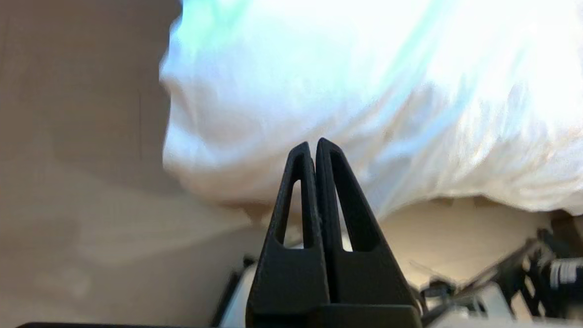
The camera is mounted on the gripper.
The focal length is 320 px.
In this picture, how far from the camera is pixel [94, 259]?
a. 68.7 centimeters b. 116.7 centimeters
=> a
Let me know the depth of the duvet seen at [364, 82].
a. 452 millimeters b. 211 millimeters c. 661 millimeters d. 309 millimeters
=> a
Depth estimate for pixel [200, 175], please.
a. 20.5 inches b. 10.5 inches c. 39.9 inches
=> a
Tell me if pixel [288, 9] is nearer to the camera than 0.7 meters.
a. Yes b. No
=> a
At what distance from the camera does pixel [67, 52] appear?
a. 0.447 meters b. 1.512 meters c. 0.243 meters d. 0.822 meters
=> d
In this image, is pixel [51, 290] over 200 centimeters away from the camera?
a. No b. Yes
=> a
